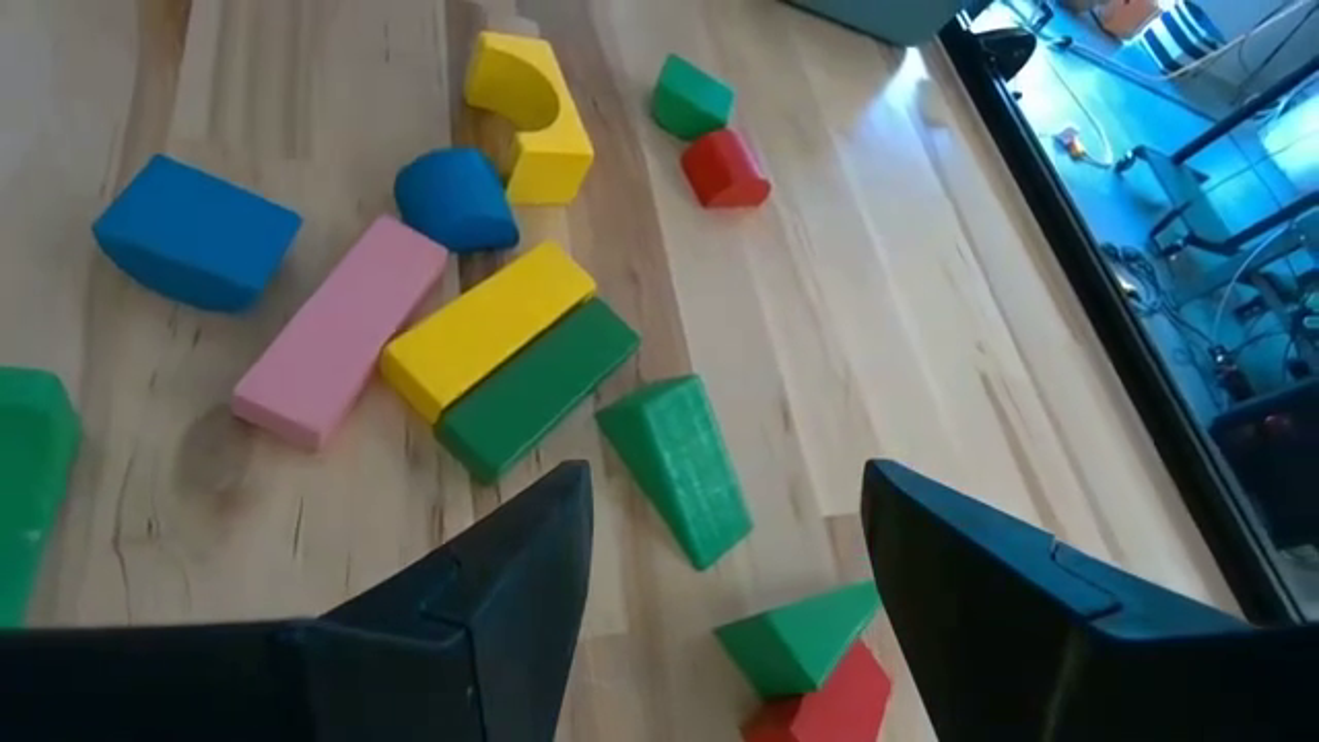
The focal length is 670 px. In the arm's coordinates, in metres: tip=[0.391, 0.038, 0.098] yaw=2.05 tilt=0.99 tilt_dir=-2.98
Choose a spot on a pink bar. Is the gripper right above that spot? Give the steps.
Pink bar: pixel (339, 332)
Going straight down, the gripper lands at: (544, 618)
Offset right in the picture: about -0.072 m
Offset up in the picture: about 0.067 m
Picture right, in the arm's axes = (cos(yaw), sin(yaw)) = (cos(2.05), sin(2.05)) = (-0.461, 0.887)
Picture up, in the arm's axes = (-sin(yaw), cos(yaw)) = (-0.887, -0.461)
Move = offset right * picture right + offset up * picture up = -0.072 * (-0.461, 0.887) + 0.067 * (-0.887, -0.461) = (-0.026, -0.095) m
New position = tip + move = (0.391, 0.038) + (-0.026, -0.095) = (0.365, -0.057) m
Distance to move = sqrt((-0.026)^2 + (-0.095)^2) = 0.098 m
Lined up (within 0.02 m)? 0.098 >= 0.02, so no
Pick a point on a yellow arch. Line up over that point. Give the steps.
Yellow arch: pixel (526, 114)
Going straight down, the gripper lands at: (544, 618)
Offset right in the picture: about -0.032 m
Offset up in the picture: about 0.189 m
Picture right, in the arm's axes = (cos(yaw), sin(yaw)) = (cos(2.05), sin(2.05)) = (-0.461, 0.887)
Picture up, in the arm's axes = (-sin(yaw), cos(yaw)) = (-0.887, -0.461)
Move = offset right * picture right + offset up * picture up = -0.032 * (-0.461, 0.887) + 0.189 * (-0.887, -0.461) = (-0.153, -0.116) m
New position = tip + move = (0.391, 0.038) + (-0.153, -0.116) = (0.238, -0.078) m
Distance to move = sqrt((-0.153)^2 + (-0.116)^2) = 0.192 m
Already lined up (within 0.02 m)? 0.192 >= 0.02, so no
